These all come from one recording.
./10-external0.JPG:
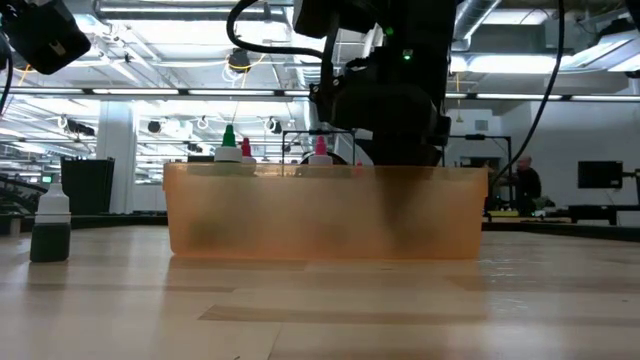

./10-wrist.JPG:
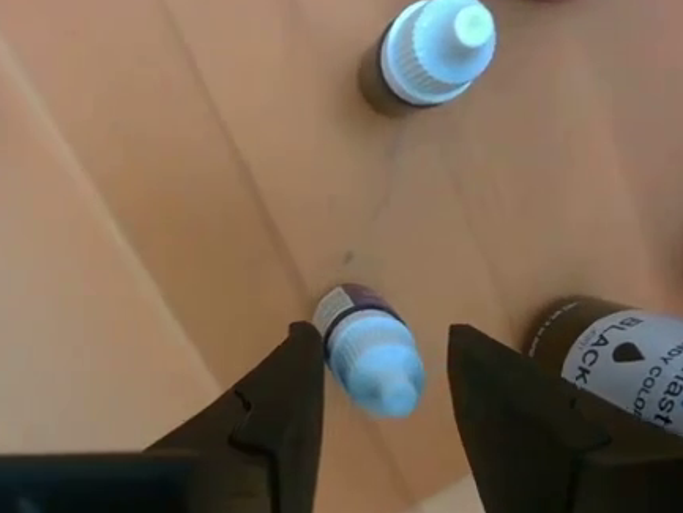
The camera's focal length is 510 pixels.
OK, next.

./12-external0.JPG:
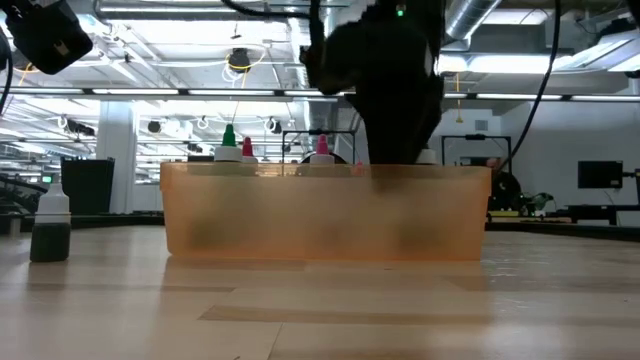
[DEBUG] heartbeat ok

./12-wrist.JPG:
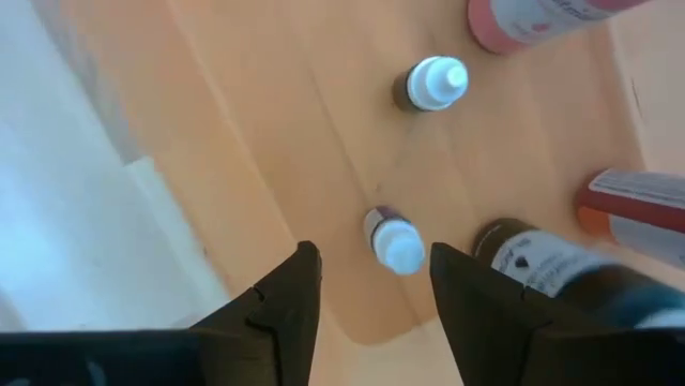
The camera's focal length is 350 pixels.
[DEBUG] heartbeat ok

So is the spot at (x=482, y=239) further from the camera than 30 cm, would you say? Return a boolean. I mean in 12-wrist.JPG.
false
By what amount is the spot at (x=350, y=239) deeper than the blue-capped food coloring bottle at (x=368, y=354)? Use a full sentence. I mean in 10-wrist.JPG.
Depth-wise, the spot at (x=350, y=239) exceeds the blue-capped food coloring bottle at (x=368, y=354) by 3.9 cm.
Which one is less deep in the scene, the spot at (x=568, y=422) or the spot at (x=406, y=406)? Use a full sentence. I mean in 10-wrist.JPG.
Of the spot at (x=568, y=422) and the spot at (x=406, y=406), the one in front from the camera's view is the spot at (x=568, y=422).
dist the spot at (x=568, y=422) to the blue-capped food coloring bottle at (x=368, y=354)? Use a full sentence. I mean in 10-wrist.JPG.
Taking depth into account, the spot at (x=568, y=422) and the blue-capped food coloring bottle at (x=368, y=354) are 3.6 cm apart.
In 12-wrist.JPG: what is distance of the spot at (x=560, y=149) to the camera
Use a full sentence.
Measured from the camera, the spot at (x=560, y=149) is 16.1 cm away.
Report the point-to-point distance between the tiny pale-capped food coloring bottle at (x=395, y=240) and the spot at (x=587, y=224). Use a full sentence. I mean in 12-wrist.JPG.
A straight line from the tiny pale-capped food coloring bottle at (x=395, y=240) to the spot at (x=587, y=224) would be 10.6 cm long.
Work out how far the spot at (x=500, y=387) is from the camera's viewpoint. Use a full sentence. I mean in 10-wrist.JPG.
The estimated depth of the spot at (x=500, y=387) from the camera is 7.8 cm.
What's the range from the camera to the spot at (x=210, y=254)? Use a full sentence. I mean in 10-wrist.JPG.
The distance from the camera to the spot at (x=210, y=254) comes out to 12.6 cm.
